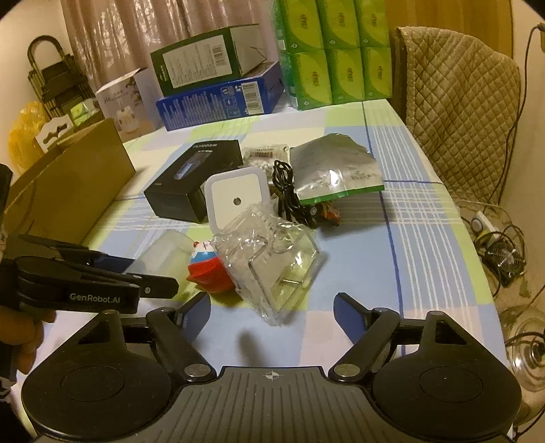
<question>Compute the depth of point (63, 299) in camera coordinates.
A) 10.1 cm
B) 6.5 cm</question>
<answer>A</answer>
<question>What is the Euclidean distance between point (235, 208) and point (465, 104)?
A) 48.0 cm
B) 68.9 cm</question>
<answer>B</answer>
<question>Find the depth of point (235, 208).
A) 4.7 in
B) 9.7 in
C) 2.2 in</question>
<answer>B</answer>
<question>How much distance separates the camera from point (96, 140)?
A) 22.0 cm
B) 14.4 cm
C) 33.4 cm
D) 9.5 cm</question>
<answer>C</answer>
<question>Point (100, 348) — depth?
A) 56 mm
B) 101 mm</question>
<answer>A</answer>
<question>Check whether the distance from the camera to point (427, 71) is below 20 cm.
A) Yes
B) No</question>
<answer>B</answer>
